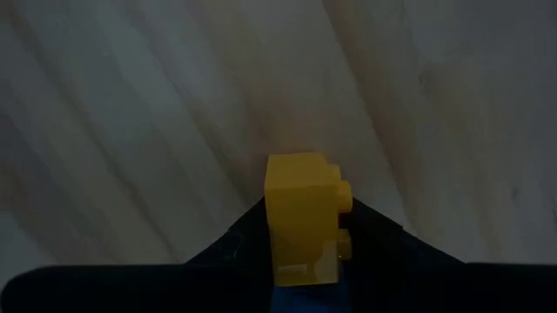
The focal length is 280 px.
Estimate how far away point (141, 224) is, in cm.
11.4
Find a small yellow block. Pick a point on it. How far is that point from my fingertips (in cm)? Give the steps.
Where the fingertips would meet: pixel (309, 206), depth ≈ 10.9 cm
Small yellow block: pixel (308, 195), depth ≈ 8.0 cm
Ahead = object depth - fingertip depth = 8.0 - 10.9 = -2.9 cm
Right of the fingertips ≈ -0.3 cm
Down from the fingertips ≈ -0.8 cm
Straight-line distance = √(ahead² + right² + down²) = √((-2.9)² + (-0.3)² + (-0.8)²) = 3.0 cm
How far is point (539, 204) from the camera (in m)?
0.107
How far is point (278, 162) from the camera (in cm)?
9.7
